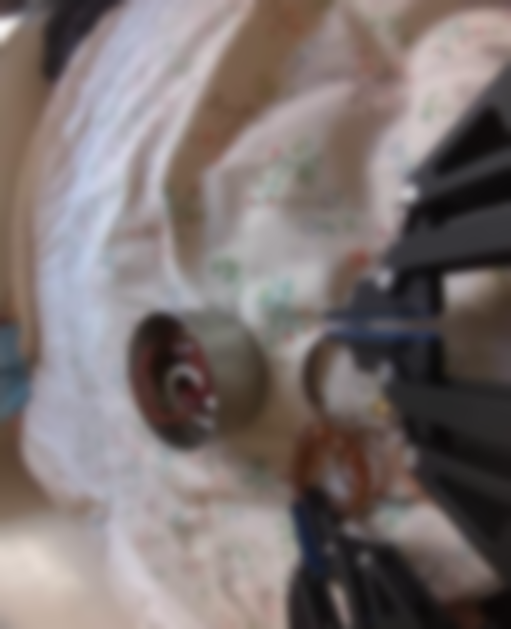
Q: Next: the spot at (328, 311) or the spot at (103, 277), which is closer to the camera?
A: The spot at (328, 311)
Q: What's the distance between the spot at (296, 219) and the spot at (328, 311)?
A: 5.3 centimetres
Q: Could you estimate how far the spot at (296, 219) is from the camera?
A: 13.7 centimetres
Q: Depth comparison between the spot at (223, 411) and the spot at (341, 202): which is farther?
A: The spot at (223, 411)
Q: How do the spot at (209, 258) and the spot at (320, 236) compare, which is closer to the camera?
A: The spot at (320, 236)
